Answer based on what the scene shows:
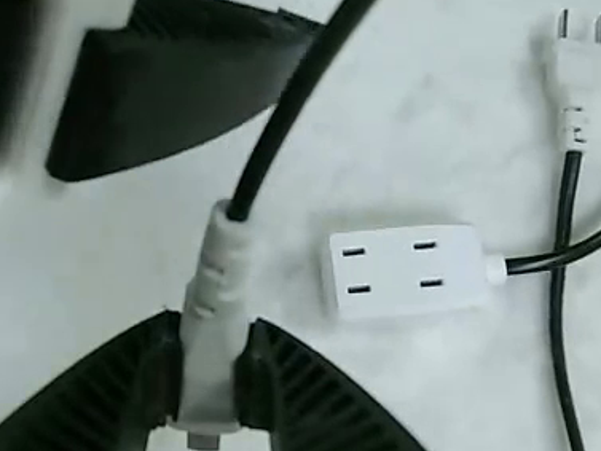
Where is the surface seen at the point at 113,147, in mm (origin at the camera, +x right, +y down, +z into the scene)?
(-26, -11, 101)

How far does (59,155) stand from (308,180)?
0.559ft

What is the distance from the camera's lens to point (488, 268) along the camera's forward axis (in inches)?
9.54

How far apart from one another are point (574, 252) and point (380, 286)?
6.4cm

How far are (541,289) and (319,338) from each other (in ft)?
0.243

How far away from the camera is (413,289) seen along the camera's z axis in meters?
0.229

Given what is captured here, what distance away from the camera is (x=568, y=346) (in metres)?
0.241

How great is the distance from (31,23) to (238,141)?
7.24 inches

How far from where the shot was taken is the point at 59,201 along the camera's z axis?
26.1 cm

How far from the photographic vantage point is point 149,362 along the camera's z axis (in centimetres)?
11.7

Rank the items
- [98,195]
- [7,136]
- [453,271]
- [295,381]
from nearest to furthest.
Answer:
[7,136] < [295,381] < [453,271] < [98,195]

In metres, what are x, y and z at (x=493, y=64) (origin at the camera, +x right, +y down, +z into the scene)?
(0.071, -0.060, 0.280)

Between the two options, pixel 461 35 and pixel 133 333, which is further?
pixel 461 35

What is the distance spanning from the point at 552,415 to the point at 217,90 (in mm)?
169

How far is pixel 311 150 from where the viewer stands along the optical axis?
0.880ft

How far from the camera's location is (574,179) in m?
0.256

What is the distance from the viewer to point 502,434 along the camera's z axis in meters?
0.232

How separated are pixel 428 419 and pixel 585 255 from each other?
0.073 m

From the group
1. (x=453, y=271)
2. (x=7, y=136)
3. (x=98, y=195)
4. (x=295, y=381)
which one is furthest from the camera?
(x=98, y=195)

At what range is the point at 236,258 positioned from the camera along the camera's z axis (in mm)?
120

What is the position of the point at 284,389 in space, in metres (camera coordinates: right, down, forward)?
(-0.002, 0.026, 0.113)

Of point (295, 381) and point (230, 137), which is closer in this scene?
point (295, 381)
